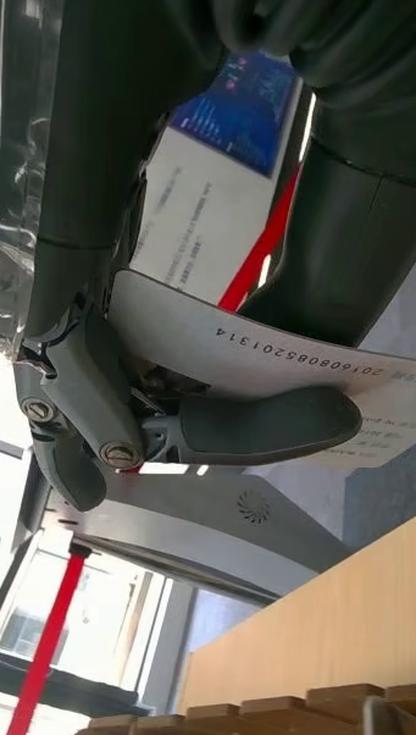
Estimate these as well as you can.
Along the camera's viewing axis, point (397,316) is 8 ft out.
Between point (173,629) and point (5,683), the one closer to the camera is point (5,683).
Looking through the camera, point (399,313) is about 8 ft away.
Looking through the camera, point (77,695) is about 10 ft away.
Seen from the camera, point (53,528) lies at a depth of 4 ft.
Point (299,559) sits 4 ft from the camera.
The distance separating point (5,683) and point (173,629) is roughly 4 ft.
